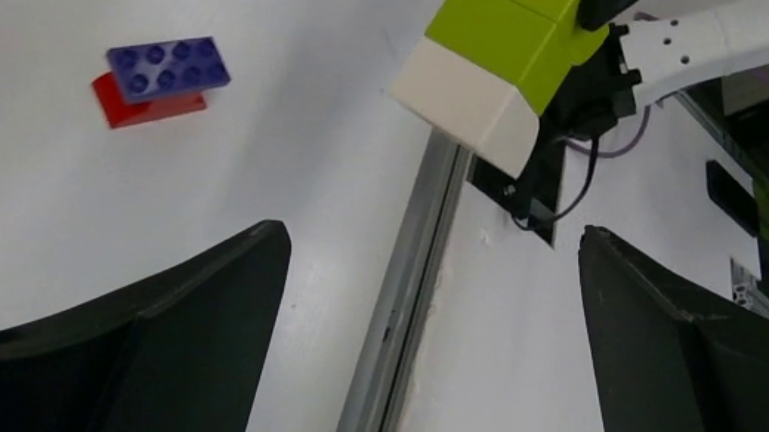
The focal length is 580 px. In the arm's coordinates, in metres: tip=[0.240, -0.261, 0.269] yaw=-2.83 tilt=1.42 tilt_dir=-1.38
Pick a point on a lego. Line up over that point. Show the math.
Lego: pixel (506, 36)
Where the gripper would land: (152, 368)
Error right in the image ≈ 0.002 m
Error up in the image ≈ 0.048 m
Image right, in the arm's axes = (cos(yaw), sin(yaw)) = (cos(-2.83), sin(-2.83)) = (-0.952, -0.307)
Image up, in the arm's axes = (-sin(yaw), cos(yaw)) = (0.307, -0.952)
Move = error right × image right + error up × image up = 0.002 × (-0.952, -0.307) + 0.048 × (0.307, -0.952) = (0.013, -0.046) m
Goal = tip + move = (0.240, -0.261) + (0.013, -0.046) = (0.253, -0.307) m
Length of the move = √(0.013² + (-0.046)²) = 0.048 m
Lined up before moving (within 0.02 m)? 0.048 ≥ 0.02, so no
